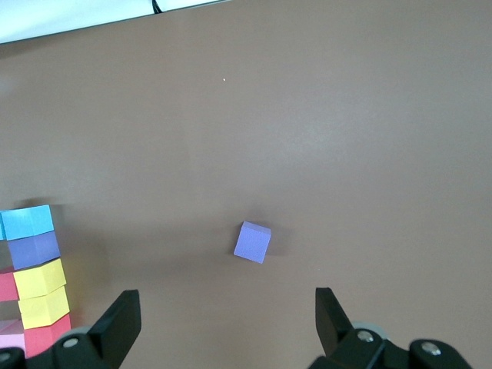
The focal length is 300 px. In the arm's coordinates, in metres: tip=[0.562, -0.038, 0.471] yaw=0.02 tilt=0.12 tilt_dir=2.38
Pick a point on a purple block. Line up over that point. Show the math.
Purple block: pixel (251, 245)
Spot straight below the gripper: (259, 206)
Offset right in the image ≈ -0.014 m
Offset up in the image ≈ -0.072 m
Image right, in the arm's axes = (cos(yaw), sin(yaw)) = (cos(0.02), sin(0.02)) = (1.000, 0.020)
Image up, in the arm's axes = (-sin(yaw), cos(yaw)) = (-0.020, 1.000)
Move = offset right · image right + offset up · image up = -0.014 · (1.000, 0.020) + (-0.072) · (-0.020, 1.000) = (-0.013, -0.072) m
New position = tip + move = (0.562, -0.038) + (-0.013, -0.072) = (0.549, -0.110) m
Length of the move = √((-0.013)² + (-0.072)²) = 0.073 m
Lined up before the move (within 0.02 m)? 0.073 ≥ 0.02, so no
